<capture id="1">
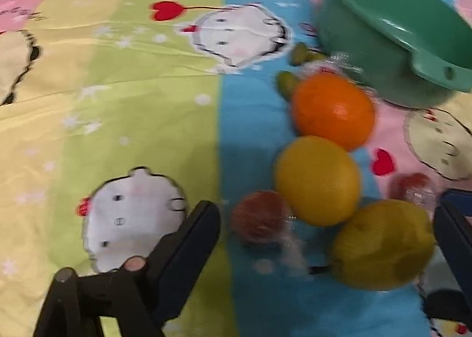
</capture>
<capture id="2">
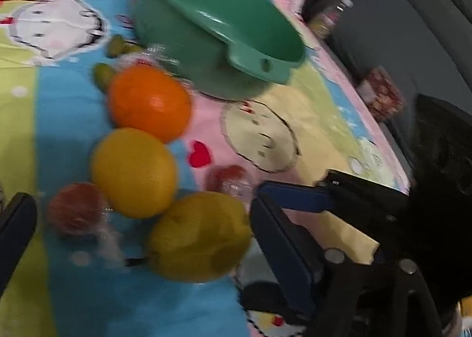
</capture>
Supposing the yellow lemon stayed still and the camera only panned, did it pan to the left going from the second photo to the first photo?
yes
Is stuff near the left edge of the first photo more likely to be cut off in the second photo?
yes
